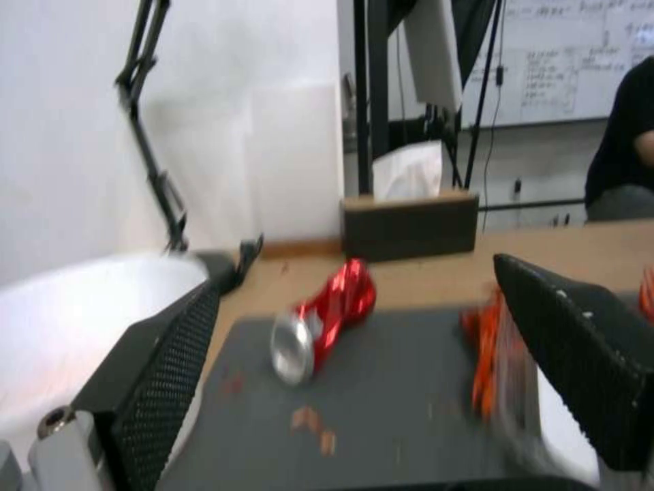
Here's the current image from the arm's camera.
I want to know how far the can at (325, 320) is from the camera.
14.0 inches, roughly.
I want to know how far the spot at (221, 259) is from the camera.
22.6 inches, roughly.
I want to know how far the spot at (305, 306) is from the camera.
13.4 inches, roughly.
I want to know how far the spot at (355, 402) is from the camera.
12.2 inches, roughly.
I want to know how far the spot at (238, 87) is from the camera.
24.6 inches, roughly.
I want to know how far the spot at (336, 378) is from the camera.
13.4 inches, roughly.
